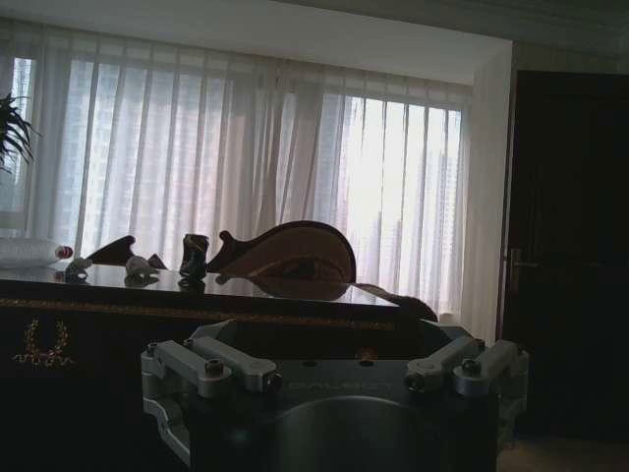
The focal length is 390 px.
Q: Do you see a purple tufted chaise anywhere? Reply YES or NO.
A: NO
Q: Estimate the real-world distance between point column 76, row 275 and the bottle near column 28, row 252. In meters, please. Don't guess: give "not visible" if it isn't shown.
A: around 0.19 metres
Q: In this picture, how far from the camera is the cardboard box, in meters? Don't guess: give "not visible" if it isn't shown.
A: not visible
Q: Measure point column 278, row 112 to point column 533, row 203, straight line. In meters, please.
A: around 1.91 metres
